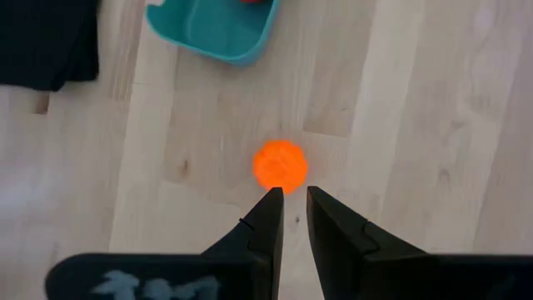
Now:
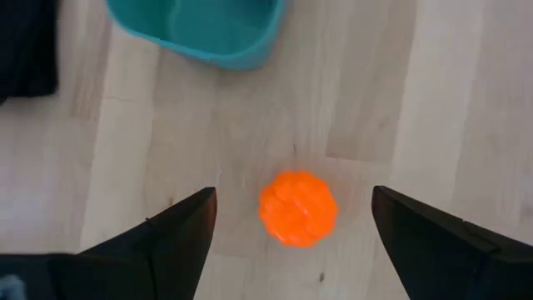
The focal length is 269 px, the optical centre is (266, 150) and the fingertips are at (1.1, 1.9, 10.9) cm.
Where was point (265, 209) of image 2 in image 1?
[257, 166]
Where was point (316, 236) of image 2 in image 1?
[292, 185]
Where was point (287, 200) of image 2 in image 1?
[273, 159]
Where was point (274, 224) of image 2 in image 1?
[263, 176]
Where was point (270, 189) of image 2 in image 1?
[260, 152]
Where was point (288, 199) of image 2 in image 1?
[273, 159]
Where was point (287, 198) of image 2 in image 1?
[272, 158]
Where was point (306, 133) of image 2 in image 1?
[288, 114]
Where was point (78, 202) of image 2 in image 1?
[115, 163]
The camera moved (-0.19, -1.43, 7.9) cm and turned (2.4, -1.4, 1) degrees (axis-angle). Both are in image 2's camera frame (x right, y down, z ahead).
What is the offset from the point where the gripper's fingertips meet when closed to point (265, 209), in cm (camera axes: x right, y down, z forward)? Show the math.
In image 1: (257, 166)
Lens distortion: small
Corrected for the turn = (257, 166) rotated by (-2.4, 1.4, -1) degrees = (264, 177)
Disparity in y = 177 − 209 = -32 px
Pixels from centre = 177 − 150 = 27 px
Depth = (focal length × move down − pixels from centre × move ahead) ÷ disparity = (269 × (-1.43) − 27 × 7.9) ÷ (-32) = (-384.67 − 213.3) ÷ (-32) = -597.97 ÷ (-32) = 18.7 cm
Right of the camera = (x − centre x) × depth ÷ focal length = (265 − 266) × 18.7 ÷ 269 = -0.1 cm
Down from the camera = (y − centre y) × depth ÷ focal length = (209 − 150) × 18.7 ÷ 269 = 4.1 cm
Offset = (right, down, depth) − fingertips = (-0.1, 4.1, 18.7) − (1.1, 1.9, 10.9) = (-1.2, 2.2, 7.8) cm
Between the fingers? no
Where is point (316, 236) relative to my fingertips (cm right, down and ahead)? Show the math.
In image 1: (292, 185)
Lens distortion: small
Corrected for the turn = (292, 185) rotated by (-2.4, 1.4, -1) degrees = (300, 196)
Disparity in y = 196 − 236 = -40 px
Pixels from centre = 196 − 150 = 46 px
Depth = (focal length × move down − pixels from centre × move ahead) ÷ disparity = (269 × (-1.43) − 46 × 7.9) ÷ (-40) = (-384.67 − 363.4) ÷ (-40) = -748.07 ÷ (-40) = 18.7 cm
Right of the camera = (x − centre x) × depth ÷ focal length = (316 − 266) × 18.7 ÷ 269 = 3.5 cm
Down from the camera = (y − centre y) × depth ÷ focal length = (236 − 150) × 18.7 ÷ 269 = 6.0 cm
Offset = (right, down, depth) − fingertips = (3.5, 6.0, 18.7) − (1.1, 1.9, 10.9) = (2.4, 4.1, 7.8) cm
Between the fingers? no
